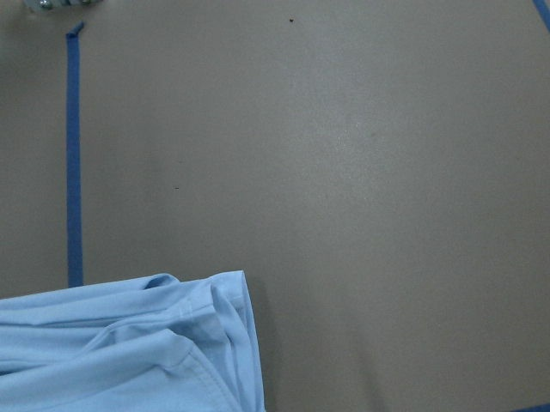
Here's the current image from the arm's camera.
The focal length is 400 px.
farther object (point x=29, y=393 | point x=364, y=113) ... point x=364, y=113
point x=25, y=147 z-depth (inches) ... 12
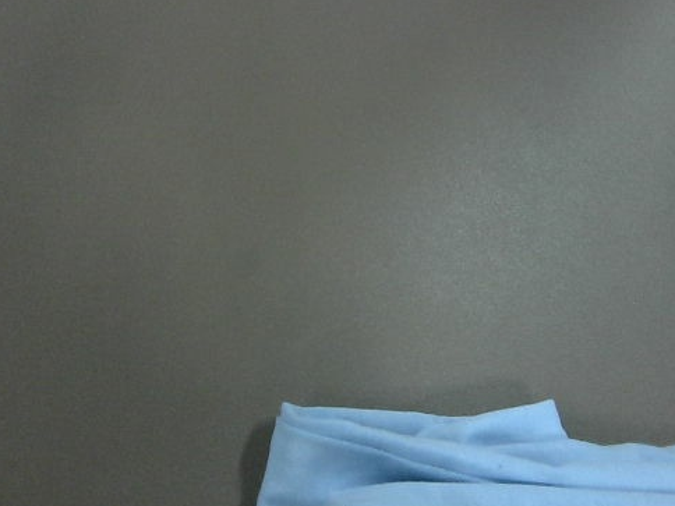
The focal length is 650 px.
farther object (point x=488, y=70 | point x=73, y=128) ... point x=488, y=70
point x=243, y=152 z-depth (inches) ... 9
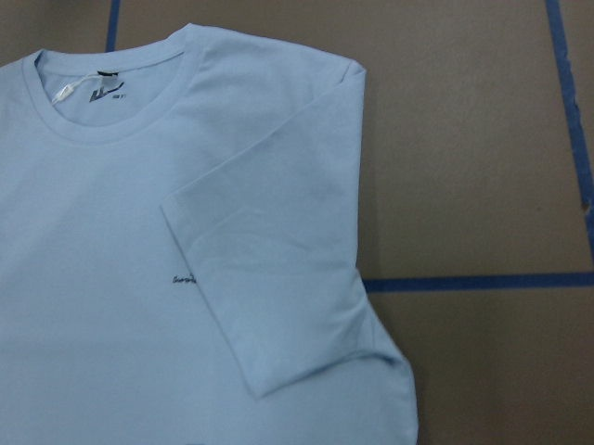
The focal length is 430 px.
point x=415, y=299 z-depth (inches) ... 12
